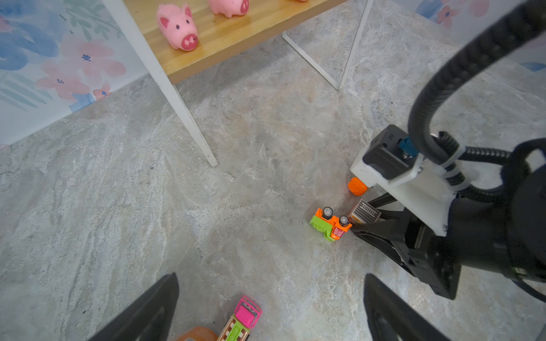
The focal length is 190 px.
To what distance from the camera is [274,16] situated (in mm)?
213

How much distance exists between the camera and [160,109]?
389 mm

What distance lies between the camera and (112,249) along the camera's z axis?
28.2cm

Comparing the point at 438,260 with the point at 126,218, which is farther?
the point at 126,218

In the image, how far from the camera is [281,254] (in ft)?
0.871

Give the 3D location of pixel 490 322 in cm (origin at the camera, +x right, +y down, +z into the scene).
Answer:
(26.0, 16.2, 22.3)

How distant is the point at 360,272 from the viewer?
25.2 cm

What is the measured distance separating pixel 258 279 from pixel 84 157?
376 millimetres

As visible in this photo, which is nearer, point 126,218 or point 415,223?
point 415,223

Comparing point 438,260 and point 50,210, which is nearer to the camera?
point 438,260

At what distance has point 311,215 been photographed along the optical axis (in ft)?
0.935

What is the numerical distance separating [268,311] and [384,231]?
0.543 ft

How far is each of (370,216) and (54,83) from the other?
608mm

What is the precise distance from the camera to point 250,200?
0.300 metres

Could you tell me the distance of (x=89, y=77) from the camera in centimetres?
40.2

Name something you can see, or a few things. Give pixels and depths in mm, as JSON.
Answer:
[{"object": "pink-and-green truck", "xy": [244, 319], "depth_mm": 213}]

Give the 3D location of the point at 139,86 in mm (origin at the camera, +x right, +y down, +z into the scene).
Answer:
(-285, -180, 419)

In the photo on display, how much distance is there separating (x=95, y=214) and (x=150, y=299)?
0.326 meters
